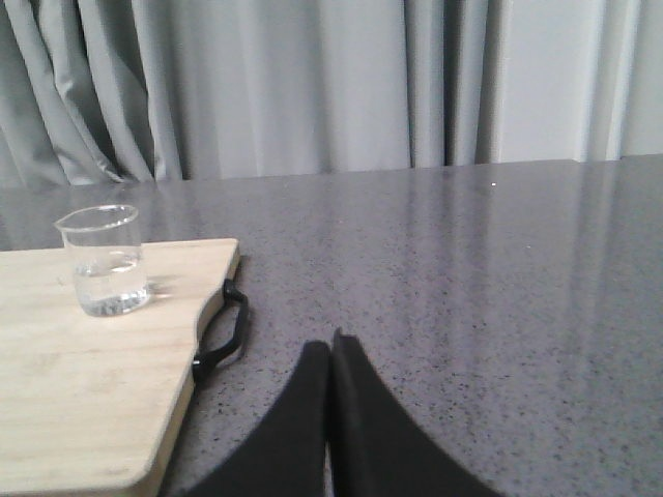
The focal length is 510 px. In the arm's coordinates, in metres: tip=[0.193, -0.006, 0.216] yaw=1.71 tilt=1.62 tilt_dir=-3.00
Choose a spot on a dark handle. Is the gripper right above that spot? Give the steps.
Dark handle: pixel (223, 334)
Where the gripper would land: below the picture
Error right in the picture ≈ -0.081 m
Error up in the picture ≈ 0.197 m
Picture right, in the arm's axes = (cos(yaw), sin(yaw)) = (cos(1.71), sin(1.71)) = (-0.139, 0.990)
Picture up, in the arm's axes = (-sin(yaw), cos(yaw)) = (-0.990, -0.139)
Move = error right * picture right + error up * picture up = -0.081 * (-0.139, 0.990) + 0.197 * (-0.990, -0.139) = (-0.184, -0.108) m
Goal = tip + move = (0.193, -0.006) + (-0.184, -0.108) = (0.009, -0.114) m
Distance to move = sqrt((-0.184)^2 + (-0.108)^2) = 0.213 m
Lined up (within 0.02 m)? 0.213 >= 0.02, so no
